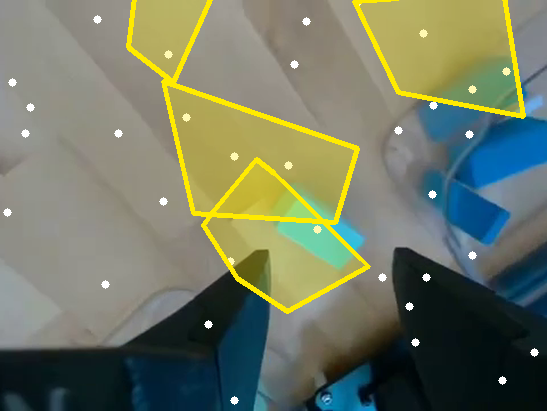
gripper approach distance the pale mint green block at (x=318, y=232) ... 13.5 cm
